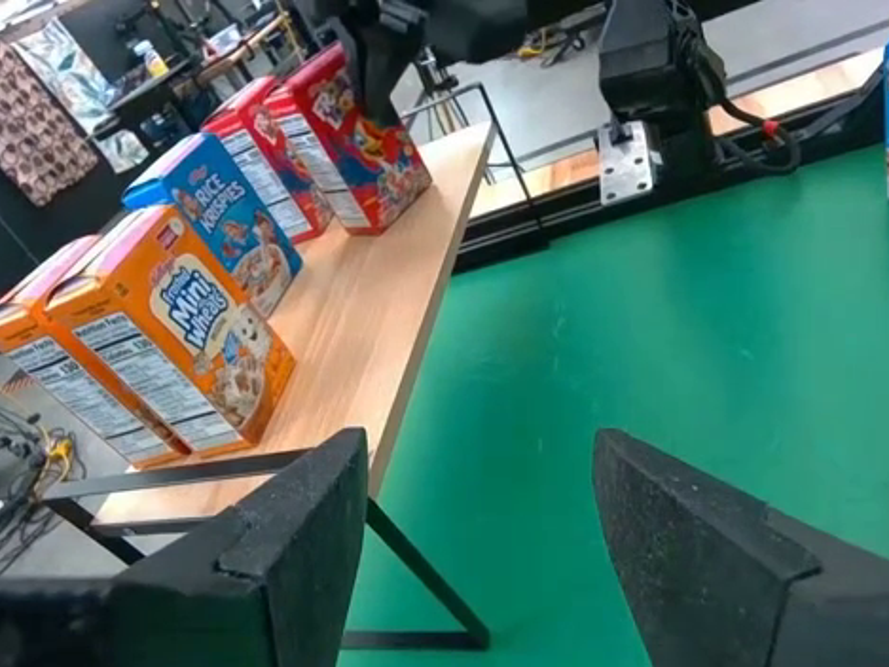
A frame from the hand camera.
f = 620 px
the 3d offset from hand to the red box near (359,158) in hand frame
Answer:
That's 61 mm to the left, 32 mm up and 376 mm forward.
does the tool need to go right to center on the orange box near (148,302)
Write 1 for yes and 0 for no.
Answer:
0
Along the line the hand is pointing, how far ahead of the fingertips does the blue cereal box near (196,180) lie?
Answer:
336 mm along the approach axis.
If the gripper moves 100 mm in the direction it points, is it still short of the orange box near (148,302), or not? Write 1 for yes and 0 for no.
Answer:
1
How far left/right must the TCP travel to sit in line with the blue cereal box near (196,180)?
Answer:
Around 169 mm to the left.
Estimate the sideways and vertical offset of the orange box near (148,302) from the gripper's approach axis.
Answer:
The in-plane displacement from the gripper axis to the orange box near (148,302) amounts to 144 mm to the left and 25 mm down.
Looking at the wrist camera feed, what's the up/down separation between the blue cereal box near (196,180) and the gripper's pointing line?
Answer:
It's 19 mm up.
